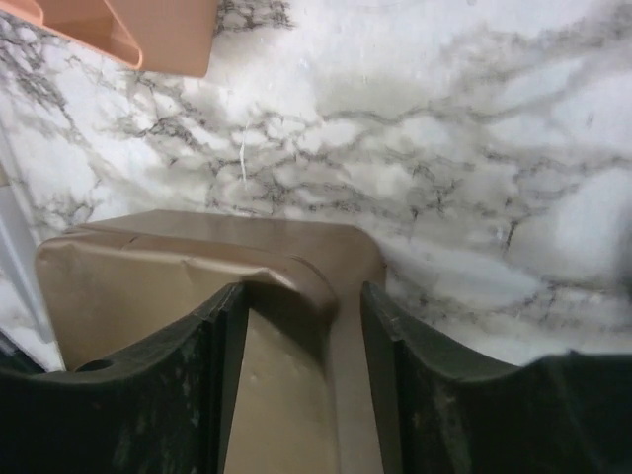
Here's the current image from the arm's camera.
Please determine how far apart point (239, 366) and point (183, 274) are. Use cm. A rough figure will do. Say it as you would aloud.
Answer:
five centimetres
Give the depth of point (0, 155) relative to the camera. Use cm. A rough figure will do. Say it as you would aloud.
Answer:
thirty-six centimetres
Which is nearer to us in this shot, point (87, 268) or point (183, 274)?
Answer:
point (183, 274)
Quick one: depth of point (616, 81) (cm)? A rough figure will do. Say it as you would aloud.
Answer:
thirteen centimetres
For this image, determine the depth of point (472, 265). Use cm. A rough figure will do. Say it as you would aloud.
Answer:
seventeen centimetres
